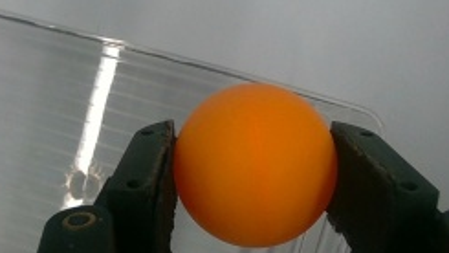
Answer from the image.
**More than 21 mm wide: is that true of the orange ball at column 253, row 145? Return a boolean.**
true

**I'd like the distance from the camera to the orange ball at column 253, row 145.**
79 mm.

